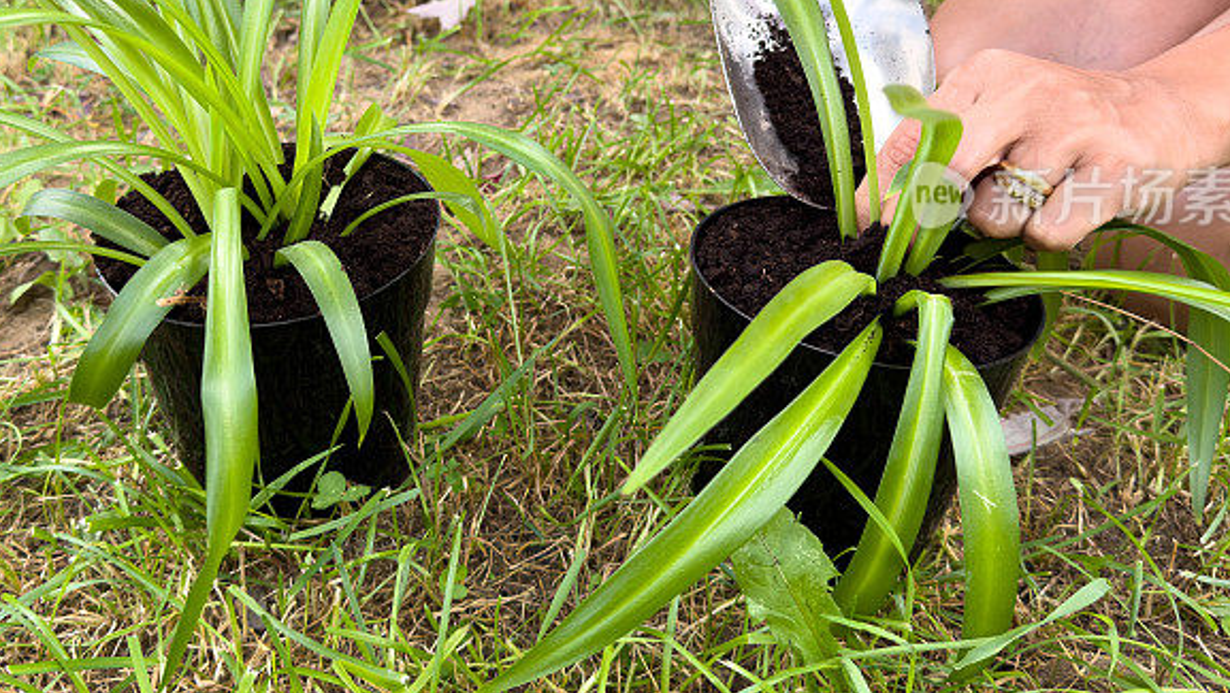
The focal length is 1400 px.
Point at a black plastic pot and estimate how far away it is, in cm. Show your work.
Location: (858, 429)
Edges: (691, 323), (956, 493)
Size in the image = √((956 − 691)² + (493 − 323)²) = 315 px
Real size ≈ 13.5 cm
Depth = focal length × real size ÷ size in the image = 1400 × 13.5 ÷ 315 = 60.0 cm
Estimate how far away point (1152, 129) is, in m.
0.557
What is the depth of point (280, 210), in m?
0.614
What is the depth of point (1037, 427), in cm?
72.4
